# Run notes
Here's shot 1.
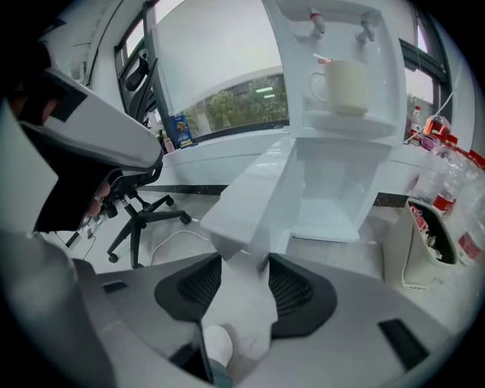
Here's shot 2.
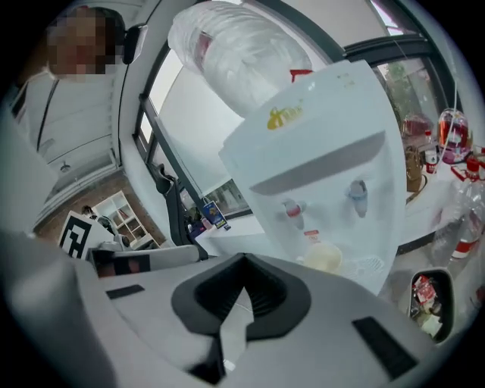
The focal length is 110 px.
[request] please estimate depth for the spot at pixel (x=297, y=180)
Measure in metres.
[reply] 0.199m
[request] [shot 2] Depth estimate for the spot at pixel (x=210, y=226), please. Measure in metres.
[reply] 1.363m
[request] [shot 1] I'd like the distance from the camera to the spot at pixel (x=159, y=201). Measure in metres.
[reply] 0.781m
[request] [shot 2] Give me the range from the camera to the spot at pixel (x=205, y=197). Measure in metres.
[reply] 1.426m
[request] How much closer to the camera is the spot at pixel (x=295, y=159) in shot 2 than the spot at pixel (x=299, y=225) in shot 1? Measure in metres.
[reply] 0.298m
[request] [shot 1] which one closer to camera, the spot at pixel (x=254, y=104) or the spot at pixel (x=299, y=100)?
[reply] the spot at pixel (x=299, y=100)
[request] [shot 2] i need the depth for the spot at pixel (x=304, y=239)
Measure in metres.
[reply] 0.256m
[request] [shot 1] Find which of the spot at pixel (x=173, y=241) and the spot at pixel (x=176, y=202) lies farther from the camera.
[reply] the spot at pixel (x=176, y=202)
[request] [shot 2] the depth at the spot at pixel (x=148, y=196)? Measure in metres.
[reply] 1.760m
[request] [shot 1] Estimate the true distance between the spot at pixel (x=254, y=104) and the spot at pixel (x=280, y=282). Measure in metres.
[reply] 0.995m
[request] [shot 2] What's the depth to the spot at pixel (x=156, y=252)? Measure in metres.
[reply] 0.097m
